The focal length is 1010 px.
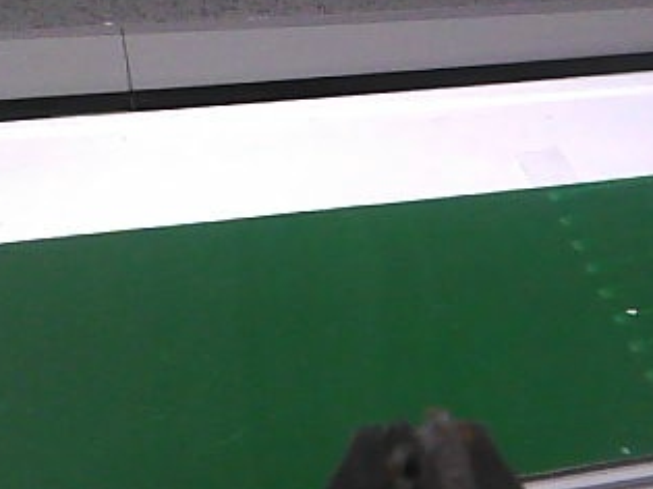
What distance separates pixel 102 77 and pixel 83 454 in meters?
0.322

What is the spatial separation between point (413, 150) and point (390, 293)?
20.4cm

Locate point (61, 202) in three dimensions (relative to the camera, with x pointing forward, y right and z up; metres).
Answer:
(0.547, -0.138, 0.022)

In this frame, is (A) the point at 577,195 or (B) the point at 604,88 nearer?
(A) the point at 577,195

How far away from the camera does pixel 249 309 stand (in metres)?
0.387

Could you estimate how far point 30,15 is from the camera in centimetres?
56.3

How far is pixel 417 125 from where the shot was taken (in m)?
0.601

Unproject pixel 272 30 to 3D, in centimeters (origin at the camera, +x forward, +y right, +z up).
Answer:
(59.8, -3.1, 12.5)

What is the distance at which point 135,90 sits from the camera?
0.616 m

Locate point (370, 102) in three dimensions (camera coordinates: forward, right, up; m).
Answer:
(0.620, 0.027, 0.087)

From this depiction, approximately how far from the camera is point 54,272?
0.404 metres

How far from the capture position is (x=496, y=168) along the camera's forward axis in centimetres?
56.9

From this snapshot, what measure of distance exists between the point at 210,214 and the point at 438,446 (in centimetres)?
43.8

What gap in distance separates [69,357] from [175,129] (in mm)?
252

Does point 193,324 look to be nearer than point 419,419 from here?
No

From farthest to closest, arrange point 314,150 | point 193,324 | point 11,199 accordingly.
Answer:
point 314,150 > point 11,199 > point 193,324

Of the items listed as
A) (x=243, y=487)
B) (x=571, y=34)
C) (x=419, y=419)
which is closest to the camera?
(x=243, y=487)

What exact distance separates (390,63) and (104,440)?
0.353 meters

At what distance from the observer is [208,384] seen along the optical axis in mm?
358

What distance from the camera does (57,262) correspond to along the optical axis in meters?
0.408

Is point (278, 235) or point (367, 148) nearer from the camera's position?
point (278, 235)

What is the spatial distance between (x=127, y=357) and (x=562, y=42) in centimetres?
38.2

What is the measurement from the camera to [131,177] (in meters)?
0.562
